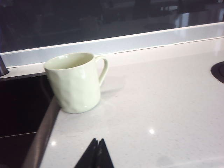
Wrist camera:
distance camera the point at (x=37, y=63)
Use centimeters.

About 58.6 centimeters from the camera.

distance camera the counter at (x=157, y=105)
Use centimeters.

About 28.8 centimeters from the camera.

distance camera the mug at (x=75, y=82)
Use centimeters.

About 26.1 centimeters from the camera.

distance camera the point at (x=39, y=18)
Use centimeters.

About 54.0 centimeters from the camera.

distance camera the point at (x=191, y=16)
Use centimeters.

About 58.7 centimeters from the camera.

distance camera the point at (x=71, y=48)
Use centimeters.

About 57.1 centimeters from the camera.

